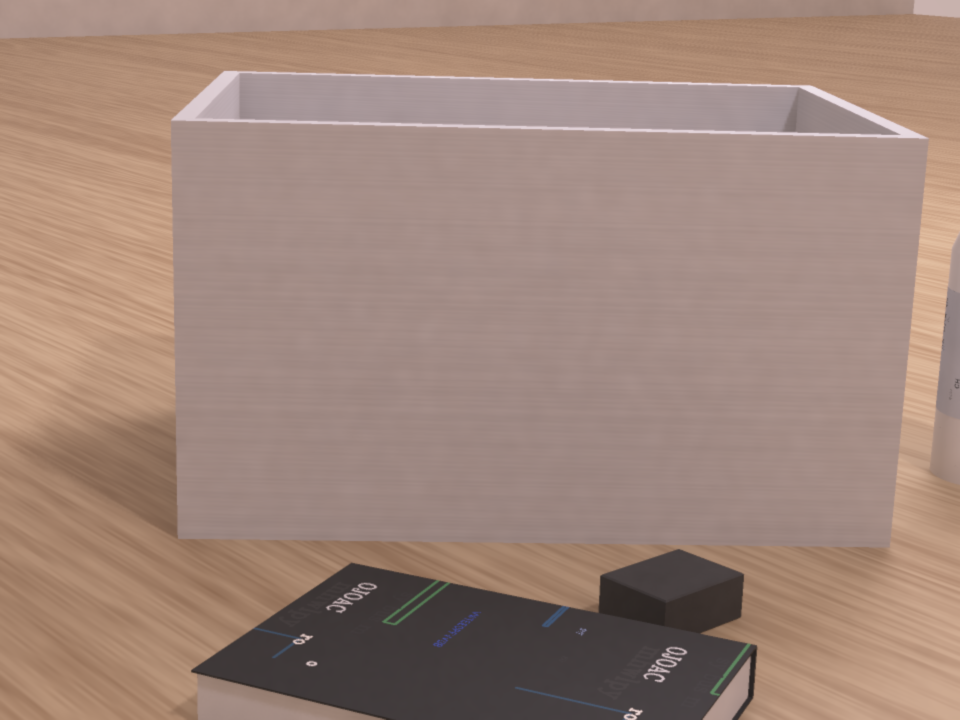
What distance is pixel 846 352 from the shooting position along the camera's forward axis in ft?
2.939

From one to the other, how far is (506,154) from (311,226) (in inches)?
4.12

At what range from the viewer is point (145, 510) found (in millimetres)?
947

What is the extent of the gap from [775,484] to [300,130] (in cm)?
31.0

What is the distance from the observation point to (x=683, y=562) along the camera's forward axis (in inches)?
32.69

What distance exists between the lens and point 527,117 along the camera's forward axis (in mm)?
1107

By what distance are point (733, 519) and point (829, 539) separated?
0.176 feet

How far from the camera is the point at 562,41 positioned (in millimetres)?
4365

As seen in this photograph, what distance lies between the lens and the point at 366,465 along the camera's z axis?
901 mm

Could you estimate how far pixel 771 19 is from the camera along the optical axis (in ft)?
18.173

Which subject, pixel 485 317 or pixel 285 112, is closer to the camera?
pixel 485 317

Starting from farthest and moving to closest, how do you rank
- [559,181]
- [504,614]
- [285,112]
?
1. [285,112]
2. [559,181]
3. [504,614]

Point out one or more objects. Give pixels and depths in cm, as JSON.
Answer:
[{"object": "block", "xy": [674, 592], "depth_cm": 79.3}]

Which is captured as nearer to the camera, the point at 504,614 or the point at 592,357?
the point at 504,614

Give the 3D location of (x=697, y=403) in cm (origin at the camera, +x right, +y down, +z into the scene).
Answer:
(11.4, 2.3, 90.0)

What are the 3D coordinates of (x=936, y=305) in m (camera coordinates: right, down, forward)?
(0.400, -0.048, 1.508)

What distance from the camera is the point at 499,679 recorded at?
69.5cm

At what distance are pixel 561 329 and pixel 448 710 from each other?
0.272m
